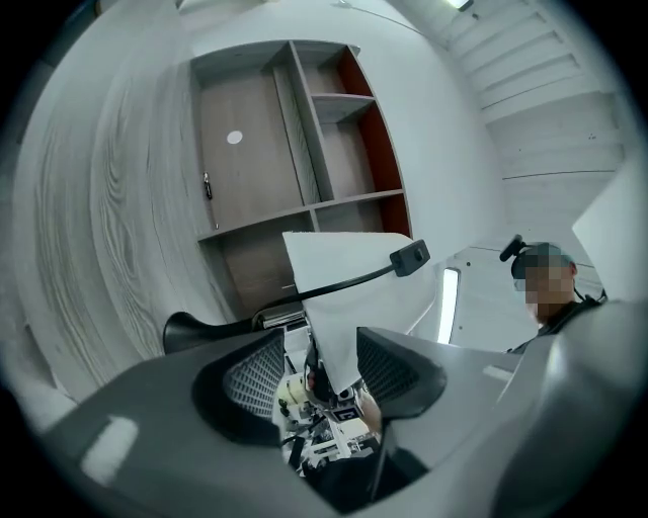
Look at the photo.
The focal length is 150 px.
[request] Compute the depth of the white shade at (334, 268) in camera coordinates. [centimeters]
[reply] 11.8 centimeters
[request] please estimate depth for the surface at (221, 278)
[centimeters]
[reply] 37.0 centimeters
[request] depth from camera for the surface at (397, 261)
[centimeters]
[reply] 12.6 centimeters
[request] Measure how far the white shade at (334, 268) and the surface at (396, 287) are from each other. [centimeters]
[reply] 5.9 centimeters
[request] Pick the farther one: the surface at (371, 195) or the surface at (396, 287).
[reply] the surface at (371, 195)
[request] Can you estimate how far the surface at (318, 185) is from the surface at (237, 297)? [centimeters]
[reply] 43.1 centimeters
[request] please estimate depth for the surface at (318, 185)
[centimeters]
[reply] 44.0 centimeters
[request] what is distance of the surface at (415, 317) to the camera
[centimeters]
[reply] 13.0 centimeters
